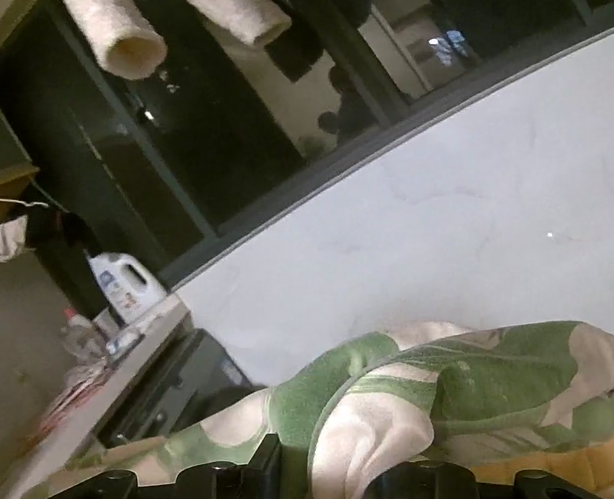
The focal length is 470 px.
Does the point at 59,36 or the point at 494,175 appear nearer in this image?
the point at 494,175

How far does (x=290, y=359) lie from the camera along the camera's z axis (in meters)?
1.462

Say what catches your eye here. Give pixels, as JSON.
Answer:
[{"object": "orange chair", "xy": [609, 468]}]

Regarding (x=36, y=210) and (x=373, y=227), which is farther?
(x=36, y=210)

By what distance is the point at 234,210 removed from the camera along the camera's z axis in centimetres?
142.6

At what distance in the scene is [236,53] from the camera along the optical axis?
127.6 cm

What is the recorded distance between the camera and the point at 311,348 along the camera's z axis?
143.7 cm

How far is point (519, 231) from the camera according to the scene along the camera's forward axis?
1.210 m

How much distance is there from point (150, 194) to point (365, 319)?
0.783 metres

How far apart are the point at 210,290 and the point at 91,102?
0.784 meters

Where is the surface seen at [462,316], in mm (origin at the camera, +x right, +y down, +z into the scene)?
(447, 183, 1316)

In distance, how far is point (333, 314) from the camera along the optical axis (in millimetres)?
1385

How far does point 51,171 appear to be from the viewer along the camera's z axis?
62.83 inches

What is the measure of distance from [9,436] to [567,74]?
1870mm

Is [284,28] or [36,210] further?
[36,210]

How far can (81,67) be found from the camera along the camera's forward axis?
4.796ft

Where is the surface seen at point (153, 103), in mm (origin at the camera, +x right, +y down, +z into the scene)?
(-465, -459, 1375)

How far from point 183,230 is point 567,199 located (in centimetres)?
113.9
